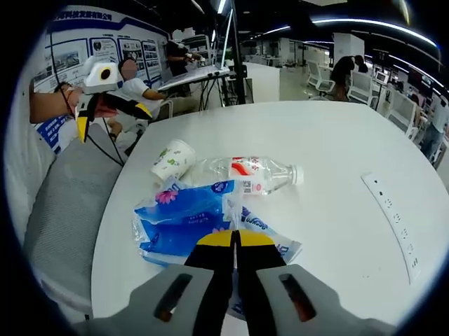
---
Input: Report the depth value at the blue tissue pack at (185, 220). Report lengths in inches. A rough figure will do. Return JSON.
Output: {"value_in": 6}
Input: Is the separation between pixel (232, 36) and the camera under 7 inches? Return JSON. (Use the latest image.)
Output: {"value": false}
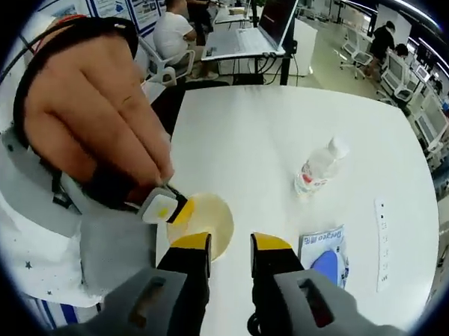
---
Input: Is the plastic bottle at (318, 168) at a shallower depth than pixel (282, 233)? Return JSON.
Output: {"value": true}
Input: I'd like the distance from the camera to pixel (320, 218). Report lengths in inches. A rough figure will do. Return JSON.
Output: {"value_in": 12}
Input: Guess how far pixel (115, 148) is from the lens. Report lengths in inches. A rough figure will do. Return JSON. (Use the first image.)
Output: {"value_in": 13}
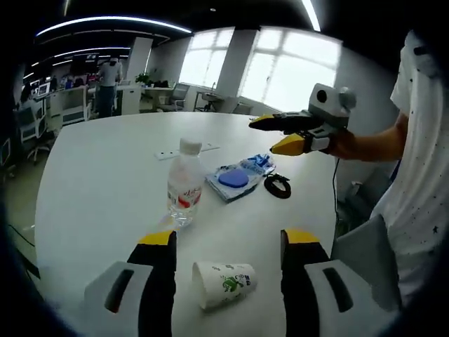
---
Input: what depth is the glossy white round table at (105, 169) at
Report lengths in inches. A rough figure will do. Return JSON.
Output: {"value_in": 13}
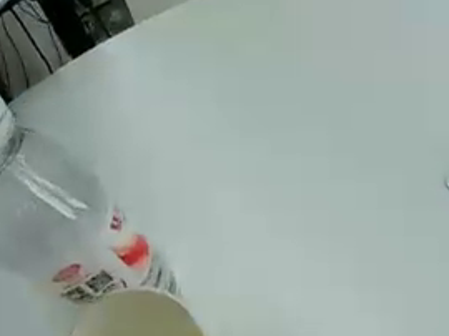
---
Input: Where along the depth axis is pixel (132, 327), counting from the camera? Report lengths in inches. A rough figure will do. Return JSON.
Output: {"value_in": 5}
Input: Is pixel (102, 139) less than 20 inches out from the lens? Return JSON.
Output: {"value": true}
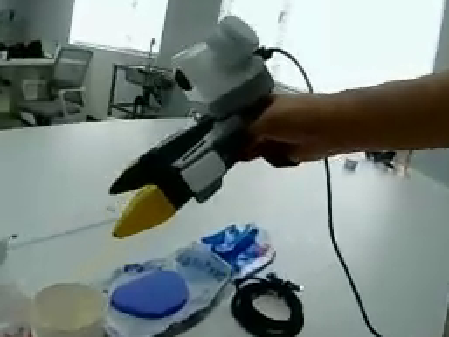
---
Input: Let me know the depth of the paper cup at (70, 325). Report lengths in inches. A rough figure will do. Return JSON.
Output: {"value_in": 11}
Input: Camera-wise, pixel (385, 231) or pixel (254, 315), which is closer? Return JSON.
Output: {"value": "pixel (254, 315)"}
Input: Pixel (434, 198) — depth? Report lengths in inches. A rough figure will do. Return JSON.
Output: {"value_in": 52}
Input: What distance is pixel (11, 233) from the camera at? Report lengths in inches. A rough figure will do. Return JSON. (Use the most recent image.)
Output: {"value_in": 20}
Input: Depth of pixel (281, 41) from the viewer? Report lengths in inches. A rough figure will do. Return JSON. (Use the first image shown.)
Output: {"value_in": 147}
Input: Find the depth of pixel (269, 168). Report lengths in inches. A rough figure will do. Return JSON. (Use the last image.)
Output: {"value_in": 45}
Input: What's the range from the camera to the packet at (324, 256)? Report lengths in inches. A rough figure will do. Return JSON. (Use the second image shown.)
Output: {"value_in": 10}
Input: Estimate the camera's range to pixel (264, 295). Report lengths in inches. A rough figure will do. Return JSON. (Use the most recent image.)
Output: {"value_in": 20}
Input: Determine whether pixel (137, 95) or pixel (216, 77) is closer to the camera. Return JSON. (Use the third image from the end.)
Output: {"value": "pixel (137, 95)"}
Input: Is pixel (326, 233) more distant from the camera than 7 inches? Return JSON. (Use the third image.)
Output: {"value": true}
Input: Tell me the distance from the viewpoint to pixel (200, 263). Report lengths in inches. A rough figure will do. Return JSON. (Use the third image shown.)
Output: {"value_in": 7}
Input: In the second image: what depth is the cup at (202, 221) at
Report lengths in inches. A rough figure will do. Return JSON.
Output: {"value_in": 6}
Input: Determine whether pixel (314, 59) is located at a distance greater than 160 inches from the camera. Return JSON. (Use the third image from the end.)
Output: {"value": false}
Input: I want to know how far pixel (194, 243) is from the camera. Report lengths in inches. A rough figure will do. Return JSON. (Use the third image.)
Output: {"value_in": 10}
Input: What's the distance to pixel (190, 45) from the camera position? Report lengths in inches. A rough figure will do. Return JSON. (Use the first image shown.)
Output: {"value_in": 140}
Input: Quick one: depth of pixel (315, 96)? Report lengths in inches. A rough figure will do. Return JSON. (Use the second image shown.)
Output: {"value_in": 19}
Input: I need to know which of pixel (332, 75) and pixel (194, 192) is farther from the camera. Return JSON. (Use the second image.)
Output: {"value": "pixel (332, 75)"}
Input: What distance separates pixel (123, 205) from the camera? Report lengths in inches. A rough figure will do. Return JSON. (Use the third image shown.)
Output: {"value_in": 10}
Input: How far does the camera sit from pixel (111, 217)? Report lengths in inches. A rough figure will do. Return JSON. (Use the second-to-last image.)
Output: {"value_in": 5}
